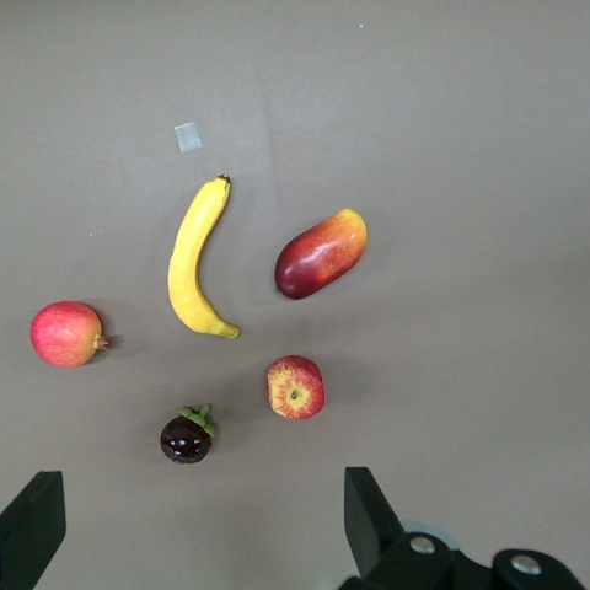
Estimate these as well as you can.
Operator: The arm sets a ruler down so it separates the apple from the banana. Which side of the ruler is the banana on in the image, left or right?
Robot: Left.
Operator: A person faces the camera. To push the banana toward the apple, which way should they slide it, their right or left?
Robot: Left.
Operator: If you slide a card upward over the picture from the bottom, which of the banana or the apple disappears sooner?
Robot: The apple.
